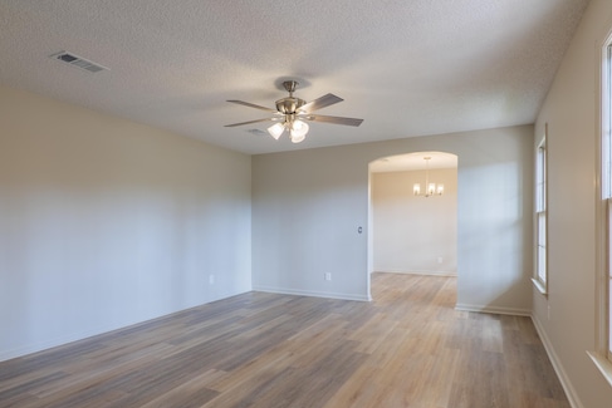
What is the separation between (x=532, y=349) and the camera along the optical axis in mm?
3550

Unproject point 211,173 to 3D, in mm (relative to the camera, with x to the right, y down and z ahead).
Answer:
(-1527, -471, 5813)

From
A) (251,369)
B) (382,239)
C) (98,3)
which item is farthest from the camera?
(382,239)

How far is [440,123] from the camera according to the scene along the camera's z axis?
15.8 feet

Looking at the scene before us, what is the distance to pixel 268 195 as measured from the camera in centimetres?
664

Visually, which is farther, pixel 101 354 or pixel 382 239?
pixel 382 239

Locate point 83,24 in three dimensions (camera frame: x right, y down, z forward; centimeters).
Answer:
(-144, -115, 236)

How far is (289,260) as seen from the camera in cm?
640

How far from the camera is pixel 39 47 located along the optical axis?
2.63m

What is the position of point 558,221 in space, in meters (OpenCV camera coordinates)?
(2.05, 0.15, 3.03)

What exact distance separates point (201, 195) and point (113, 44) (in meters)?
3.13

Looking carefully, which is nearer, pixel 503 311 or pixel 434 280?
pixel 503 311

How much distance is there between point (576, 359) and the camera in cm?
238

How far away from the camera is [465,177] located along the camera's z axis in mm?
5261

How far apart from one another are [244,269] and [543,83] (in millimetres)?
5025

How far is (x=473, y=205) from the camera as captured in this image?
5212mm

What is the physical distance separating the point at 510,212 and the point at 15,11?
5474 millimetres

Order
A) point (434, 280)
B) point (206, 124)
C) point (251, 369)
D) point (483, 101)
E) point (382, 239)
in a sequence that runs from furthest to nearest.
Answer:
point (382, 239) → point (434, 280) → point (206, 124) → point (483, 101) → point (251, 369)

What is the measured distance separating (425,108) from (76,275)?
424 cm

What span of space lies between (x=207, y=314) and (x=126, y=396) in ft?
7.67

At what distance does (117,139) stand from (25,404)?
9.58 ft

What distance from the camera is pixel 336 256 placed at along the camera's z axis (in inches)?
238
